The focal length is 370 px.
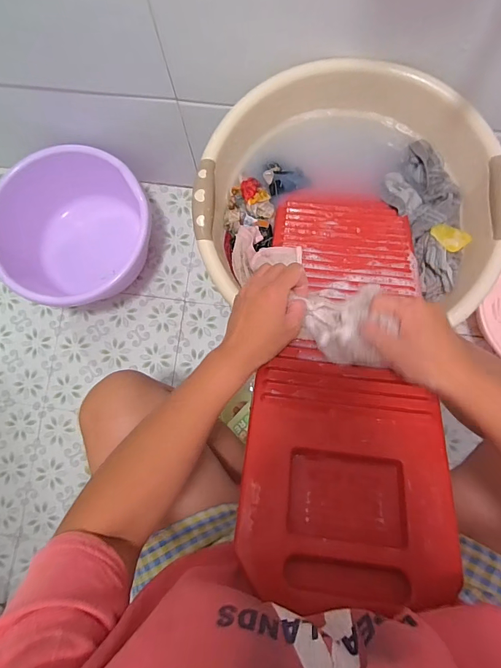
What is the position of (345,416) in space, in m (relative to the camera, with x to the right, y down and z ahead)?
(0.099, 0.086, 0.387)

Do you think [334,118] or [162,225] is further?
[162,225]

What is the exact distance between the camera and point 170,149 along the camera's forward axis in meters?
0.91

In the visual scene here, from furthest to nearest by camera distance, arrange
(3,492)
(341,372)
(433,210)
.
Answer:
(3,492) > (433,210) > (341,372)

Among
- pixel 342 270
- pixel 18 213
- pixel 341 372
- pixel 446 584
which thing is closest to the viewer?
pixel 446 584

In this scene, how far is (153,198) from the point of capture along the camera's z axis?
965 millimetres

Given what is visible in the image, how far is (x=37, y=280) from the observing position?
0.90 meters

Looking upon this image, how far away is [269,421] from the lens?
0.38 meters

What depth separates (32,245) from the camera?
0.87 metres

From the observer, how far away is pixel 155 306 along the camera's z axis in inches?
36.74

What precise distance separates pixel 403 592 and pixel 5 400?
3.151 ft

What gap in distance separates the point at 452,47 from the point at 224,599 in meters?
0.69

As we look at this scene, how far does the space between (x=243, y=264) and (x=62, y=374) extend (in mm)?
631

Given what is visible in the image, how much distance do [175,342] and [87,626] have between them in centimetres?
70.1

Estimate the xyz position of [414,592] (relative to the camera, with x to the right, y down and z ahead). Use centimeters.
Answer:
(13.7, 21.5, 31.1)

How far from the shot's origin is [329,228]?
0.54 metres

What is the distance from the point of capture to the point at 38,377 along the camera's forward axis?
928 millimetres

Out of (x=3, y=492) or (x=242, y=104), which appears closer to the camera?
(x=242, y=104)

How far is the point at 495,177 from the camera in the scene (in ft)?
1.64

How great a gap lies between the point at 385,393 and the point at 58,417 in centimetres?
81.8

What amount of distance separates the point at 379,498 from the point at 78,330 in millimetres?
814

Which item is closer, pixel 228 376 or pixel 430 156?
pixel 228 376

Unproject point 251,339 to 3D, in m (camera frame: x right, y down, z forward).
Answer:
(0.001, 0.006, 0.378)
